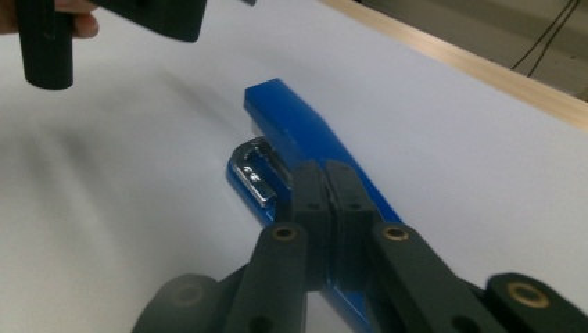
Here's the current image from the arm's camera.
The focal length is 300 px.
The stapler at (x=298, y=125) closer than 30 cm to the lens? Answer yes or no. yes
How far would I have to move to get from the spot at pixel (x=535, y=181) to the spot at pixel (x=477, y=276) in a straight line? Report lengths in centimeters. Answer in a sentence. The distance is about 9.6 cm.
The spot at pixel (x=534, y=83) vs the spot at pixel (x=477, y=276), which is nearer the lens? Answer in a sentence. The spot at pixel (x=477, y=276) is closest.
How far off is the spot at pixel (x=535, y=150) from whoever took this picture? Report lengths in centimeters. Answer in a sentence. It's roughly 22.5 cm from the lens.
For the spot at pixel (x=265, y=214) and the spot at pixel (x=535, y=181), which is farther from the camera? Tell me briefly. The spot at pixel (x=535, y=181), I'd say.
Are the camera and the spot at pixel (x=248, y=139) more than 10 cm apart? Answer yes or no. yes
